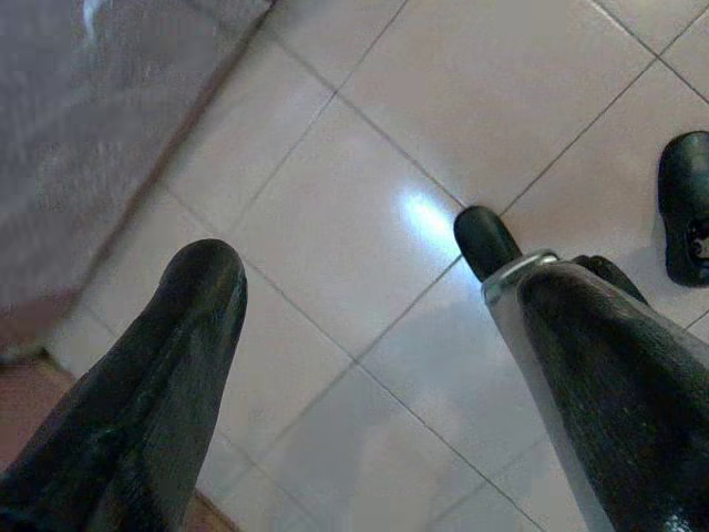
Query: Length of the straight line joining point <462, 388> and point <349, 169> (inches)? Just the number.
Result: 14.4
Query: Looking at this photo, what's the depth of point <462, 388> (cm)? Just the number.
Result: 68.0
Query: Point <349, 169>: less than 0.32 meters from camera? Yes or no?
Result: no
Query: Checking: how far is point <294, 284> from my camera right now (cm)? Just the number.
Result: 69.9
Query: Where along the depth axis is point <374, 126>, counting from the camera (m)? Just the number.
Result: 0.615
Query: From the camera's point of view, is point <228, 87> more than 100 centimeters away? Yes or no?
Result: no
